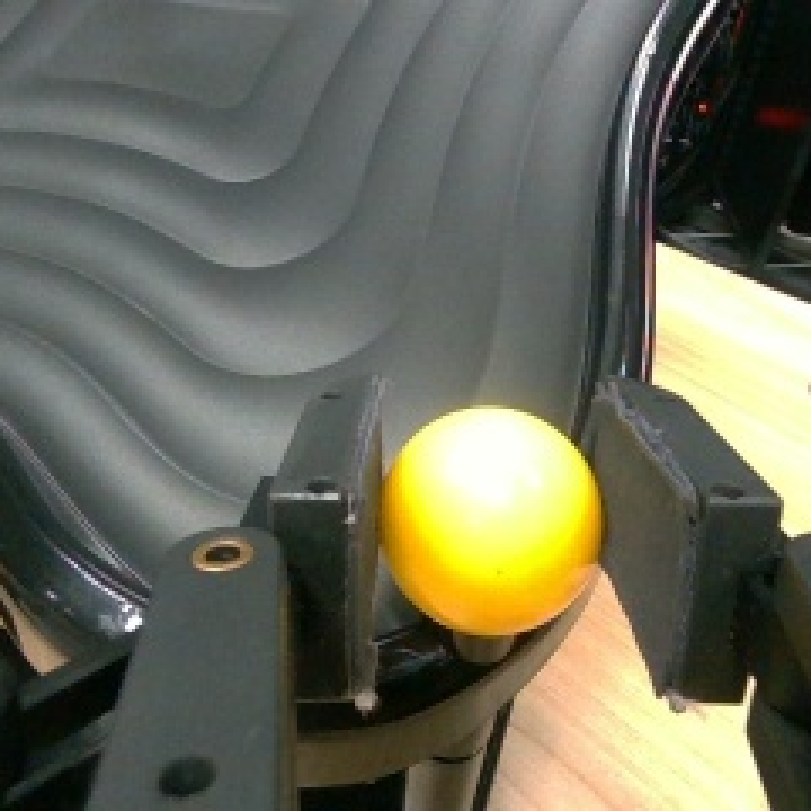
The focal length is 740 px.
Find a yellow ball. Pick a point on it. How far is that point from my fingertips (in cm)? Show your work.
Where the fingertips would meet: pixel (475, 461), depth ~ 11.2 cm
Yellow ball: pixel (491, 508), depth ~ 8.9 cm
Forward = object depth - fingertip depth = 8.9 - 11.2 = -2.3 cm
Right of the fingertips ~ 0.0 cm
Down from the fingertips ~ 0.4 cm
Total distance = sqrt(forward**2 + right**2 + down**2) = sqrt((-2.3)**2 + 0.0**2 + 0.4**2) = 2.3 cm
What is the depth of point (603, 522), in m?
0.10
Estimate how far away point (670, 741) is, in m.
0.22
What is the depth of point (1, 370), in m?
0.16
